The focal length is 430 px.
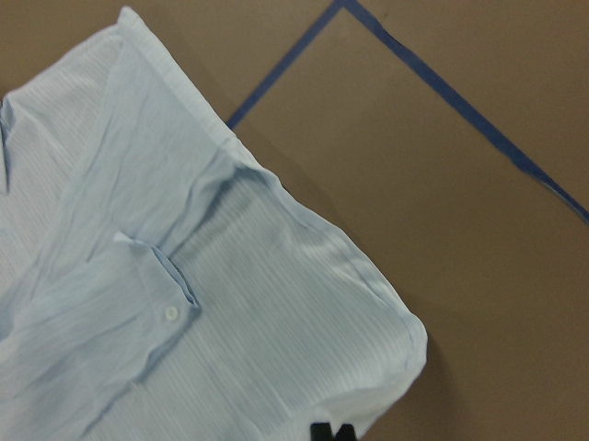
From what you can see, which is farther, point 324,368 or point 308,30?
point 308,30

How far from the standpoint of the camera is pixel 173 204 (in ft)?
1.268

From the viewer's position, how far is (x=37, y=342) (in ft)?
1.415

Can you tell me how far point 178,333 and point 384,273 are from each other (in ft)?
0.631

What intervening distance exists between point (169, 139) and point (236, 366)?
8.23 inches

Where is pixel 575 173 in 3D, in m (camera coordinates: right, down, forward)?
(0.189, -0.031, 0.287)

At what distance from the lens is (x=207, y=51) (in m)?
0.390

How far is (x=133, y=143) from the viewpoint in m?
0.407

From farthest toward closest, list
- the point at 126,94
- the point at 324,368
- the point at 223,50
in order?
the point at 126,94 → the point at 223,50 → the point at 324,368

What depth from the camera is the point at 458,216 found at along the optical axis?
0.310 metres

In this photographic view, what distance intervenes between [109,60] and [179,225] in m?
0.187

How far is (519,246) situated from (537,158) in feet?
0.206

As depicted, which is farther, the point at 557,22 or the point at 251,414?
the point at 251,414

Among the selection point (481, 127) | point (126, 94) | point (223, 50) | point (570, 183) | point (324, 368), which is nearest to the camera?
point (570, 183)

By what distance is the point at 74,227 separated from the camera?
0.427 meters

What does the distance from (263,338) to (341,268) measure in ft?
0.291

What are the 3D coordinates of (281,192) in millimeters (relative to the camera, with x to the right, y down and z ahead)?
(-12, -22, 349)

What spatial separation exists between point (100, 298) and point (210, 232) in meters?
0.132

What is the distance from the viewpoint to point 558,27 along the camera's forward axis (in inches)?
11.63

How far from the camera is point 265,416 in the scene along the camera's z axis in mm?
345

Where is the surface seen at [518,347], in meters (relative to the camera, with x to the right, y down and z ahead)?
(0.153, 0.088, 0.292)

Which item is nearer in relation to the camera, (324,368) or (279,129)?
(324,368)

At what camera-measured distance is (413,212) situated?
1.053 feet
